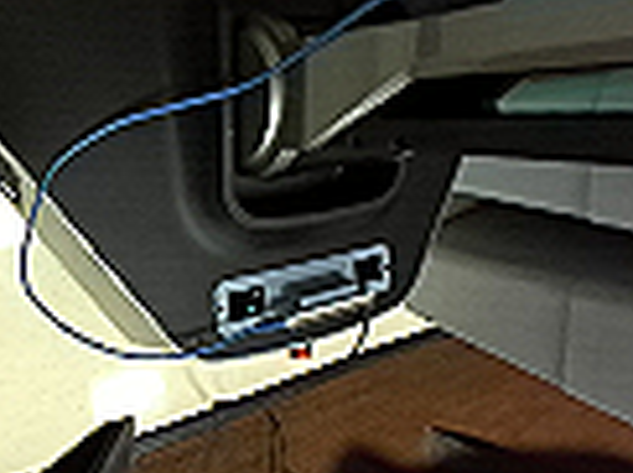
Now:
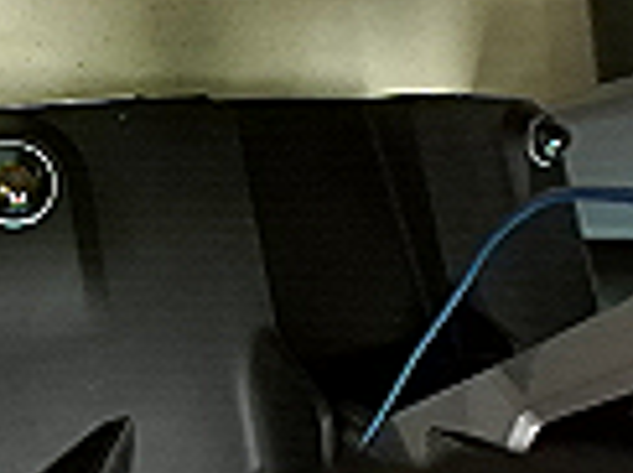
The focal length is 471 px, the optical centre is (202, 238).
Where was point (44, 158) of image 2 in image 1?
out of view
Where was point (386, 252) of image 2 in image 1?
out of view
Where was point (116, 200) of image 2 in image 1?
out of view
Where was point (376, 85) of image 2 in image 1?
out of view
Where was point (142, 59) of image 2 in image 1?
out of view
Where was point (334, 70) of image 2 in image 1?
out of view
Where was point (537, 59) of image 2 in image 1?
out of view
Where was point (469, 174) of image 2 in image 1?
out of view
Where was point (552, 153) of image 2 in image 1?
out of view
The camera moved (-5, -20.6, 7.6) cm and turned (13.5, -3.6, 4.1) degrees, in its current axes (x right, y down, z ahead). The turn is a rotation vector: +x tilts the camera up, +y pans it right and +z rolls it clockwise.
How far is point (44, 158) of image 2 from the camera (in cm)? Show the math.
In image 1: out of view, so can't triangulate
Depth by eye: about 30.9 cm
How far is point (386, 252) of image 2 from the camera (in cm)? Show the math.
In image 1: out of view, so can't triangulate
Depth by eye: about 45.2 cm
